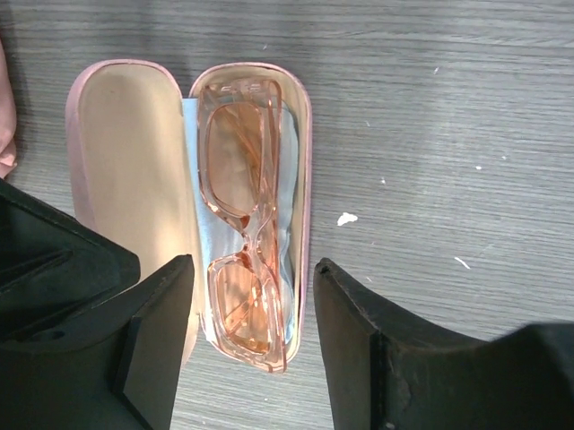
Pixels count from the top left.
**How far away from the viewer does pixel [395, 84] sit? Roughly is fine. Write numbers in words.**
Nineteen centimetres.

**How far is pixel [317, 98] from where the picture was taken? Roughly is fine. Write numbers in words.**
Nineteen centimetres.

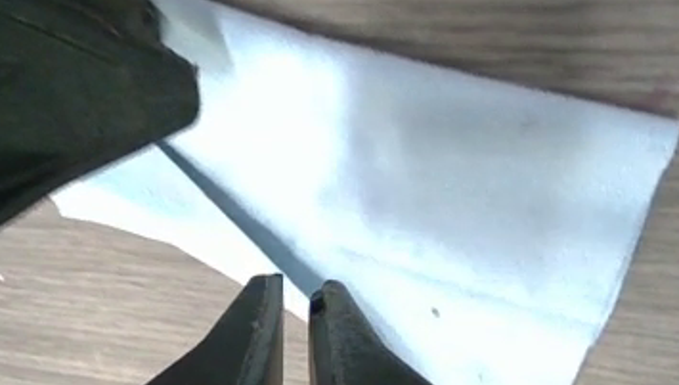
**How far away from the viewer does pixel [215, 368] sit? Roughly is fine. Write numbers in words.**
Ten centimetres.

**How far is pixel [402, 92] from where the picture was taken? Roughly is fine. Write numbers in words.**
Fifteen centimetres.

